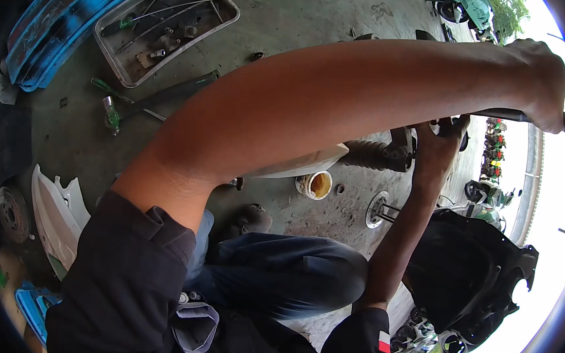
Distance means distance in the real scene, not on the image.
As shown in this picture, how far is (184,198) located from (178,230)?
21 mm

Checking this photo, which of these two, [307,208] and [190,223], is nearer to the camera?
[190,223]

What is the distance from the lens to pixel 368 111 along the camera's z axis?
8.8 cm

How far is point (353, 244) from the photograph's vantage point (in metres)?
1.033

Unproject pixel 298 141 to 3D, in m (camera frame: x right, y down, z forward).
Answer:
(0.008, -0.018, 0.104)

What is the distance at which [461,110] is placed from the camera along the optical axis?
7.0 centimetres

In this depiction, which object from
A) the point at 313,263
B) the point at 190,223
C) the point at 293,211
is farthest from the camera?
the point at 293,211

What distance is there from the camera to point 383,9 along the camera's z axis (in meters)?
0.774

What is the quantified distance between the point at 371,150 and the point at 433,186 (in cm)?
13.2

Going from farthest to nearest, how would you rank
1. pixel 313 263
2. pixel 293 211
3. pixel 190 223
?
pixel 293 211, pixel 313 263, pixel 190 223

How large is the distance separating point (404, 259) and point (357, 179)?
644 mm

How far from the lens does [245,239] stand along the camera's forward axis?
0.545 metres

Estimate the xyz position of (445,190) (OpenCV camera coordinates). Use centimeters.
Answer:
(187.3, 18.9, 176.1)

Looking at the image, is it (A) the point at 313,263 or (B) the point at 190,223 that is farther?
(A) the point at 313,263

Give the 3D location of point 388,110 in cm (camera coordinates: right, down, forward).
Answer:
(5.2, -3.2, 8.6)

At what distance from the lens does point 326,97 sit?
0.087 metres

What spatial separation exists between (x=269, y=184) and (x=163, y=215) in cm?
57.7

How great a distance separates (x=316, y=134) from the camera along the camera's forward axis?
3.98 inches

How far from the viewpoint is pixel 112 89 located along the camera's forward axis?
0.367 m

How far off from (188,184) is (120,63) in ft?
1.833

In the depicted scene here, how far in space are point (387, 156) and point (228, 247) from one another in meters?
0.467

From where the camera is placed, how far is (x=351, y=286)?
281 millimetres
